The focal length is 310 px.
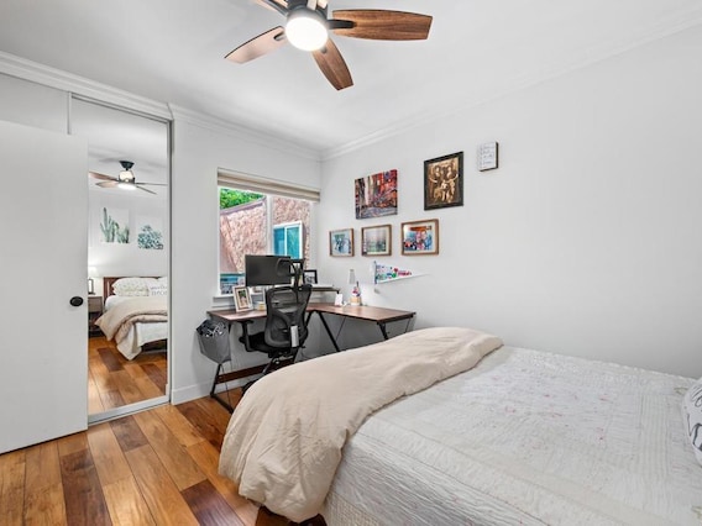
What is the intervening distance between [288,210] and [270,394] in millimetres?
2980

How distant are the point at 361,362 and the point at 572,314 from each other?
5.07 ft

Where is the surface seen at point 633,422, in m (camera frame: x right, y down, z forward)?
(1.04, 0.59, 1.13)

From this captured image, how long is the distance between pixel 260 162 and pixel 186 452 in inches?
105

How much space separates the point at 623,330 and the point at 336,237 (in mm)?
2704

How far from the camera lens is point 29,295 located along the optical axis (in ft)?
6.98

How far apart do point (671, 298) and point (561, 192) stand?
87 centimetres

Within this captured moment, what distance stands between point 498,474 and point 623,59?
8.05 ft

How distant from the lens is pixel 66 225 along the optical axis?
2248mm

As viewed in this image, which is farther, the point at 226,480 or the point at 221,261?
the point at 221,261

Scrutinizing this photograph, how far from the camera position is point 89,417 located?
2397mm

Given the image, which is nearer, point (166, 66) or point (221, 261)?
point (166, 66)

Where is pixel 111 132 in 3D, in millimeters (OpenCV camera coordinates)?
(-1964, -1071, 2617)

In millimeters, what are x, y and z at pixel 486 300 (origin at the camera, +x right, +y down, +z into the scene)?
(1088, 304, 2497)

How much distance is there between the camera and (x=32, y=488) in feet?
5.61

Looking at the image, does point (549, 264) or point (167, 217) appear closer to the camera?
point (549, 264)

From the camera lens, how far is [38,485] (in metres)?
1.73

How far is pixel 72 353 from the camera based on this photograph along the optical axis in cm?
226

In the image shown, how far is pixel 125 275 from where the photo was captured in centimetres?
306

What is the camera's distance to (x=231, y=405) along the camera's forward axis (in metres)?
2.72

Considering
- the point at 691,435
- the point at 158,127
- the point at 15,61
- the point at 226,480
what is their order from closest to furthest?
1. the point at 691,435
2. the point at 226,480
3. the point at 15,61
4. the point at 158,127

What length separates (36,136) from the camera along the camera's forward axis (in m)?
2.15

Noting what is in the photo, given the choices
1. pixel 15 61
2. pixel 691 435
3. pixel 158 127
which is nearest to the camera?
pixel 691 435
